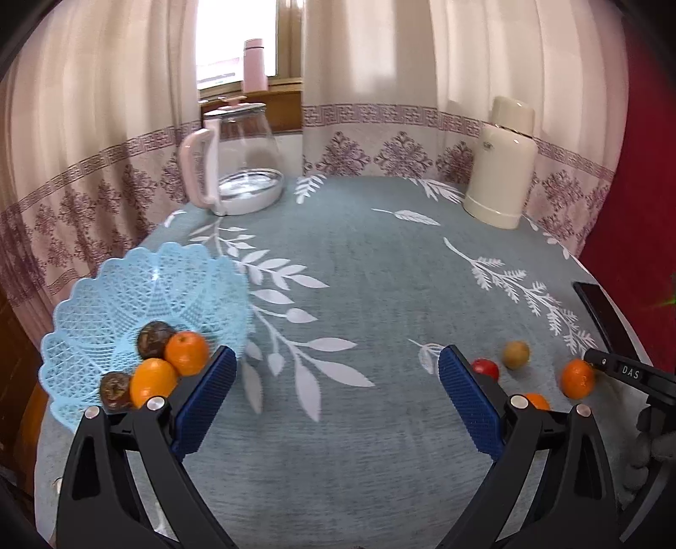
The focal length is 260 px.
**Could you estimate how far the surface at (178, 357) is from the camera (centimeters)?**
16 centimeters.

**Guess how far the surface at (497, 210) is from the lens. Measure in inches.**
16 inches.

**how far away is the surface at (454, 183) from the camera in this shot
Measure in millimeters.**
556 millimeters.

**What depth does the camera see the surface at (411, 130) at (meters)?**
0.53 meters.

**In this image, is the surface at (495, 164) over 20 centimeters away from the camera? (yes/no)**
Yes.

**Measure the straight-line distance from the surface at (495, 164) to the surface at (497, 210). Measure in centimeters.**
8 centimeters.

